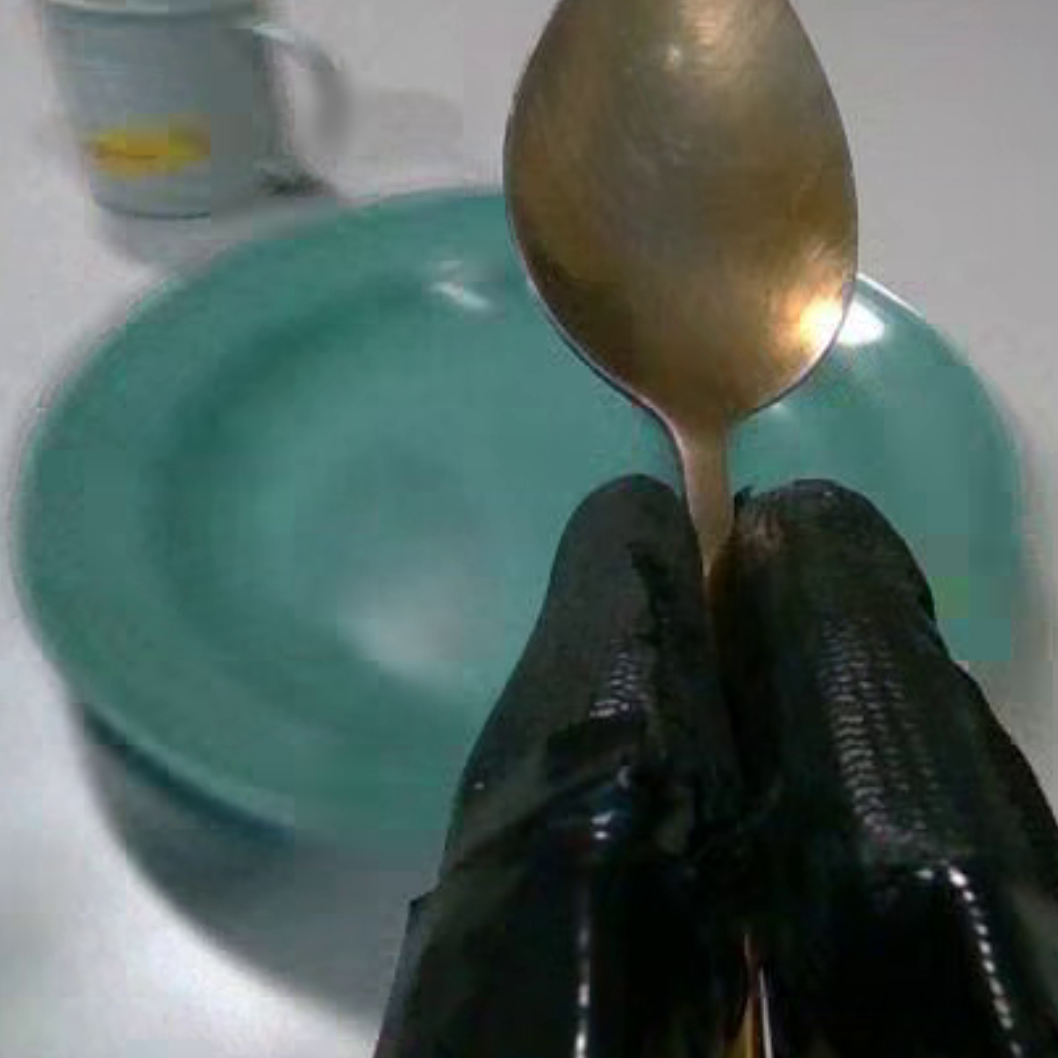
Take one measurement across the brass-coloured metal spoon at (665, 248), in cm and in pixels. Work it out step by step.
Real size ≈ 4.0 cm
Opposite edges: (550, 314), (845, 146)
Apparent size = √((845 − 550)² + (314 − 146)²) = 339 px
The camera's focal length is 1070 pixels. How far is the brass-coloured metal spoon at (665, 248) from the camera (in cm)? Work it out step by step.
Distance from the camera = focal length × real size ÷ apparent size = 1070 × 4.0 ÷ 339 = 12.6 cm
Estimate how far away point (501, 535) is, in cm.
24.0
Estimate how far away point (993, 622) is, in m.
0.202
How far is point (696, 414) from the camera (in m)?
0.122
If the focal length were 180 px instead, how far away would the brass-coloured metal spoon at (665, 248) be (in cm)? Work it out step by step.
Distance from the camera = focal length × real size ÷ apparent size = 180 × 4.0 ÷ 339 = 2.1 cm
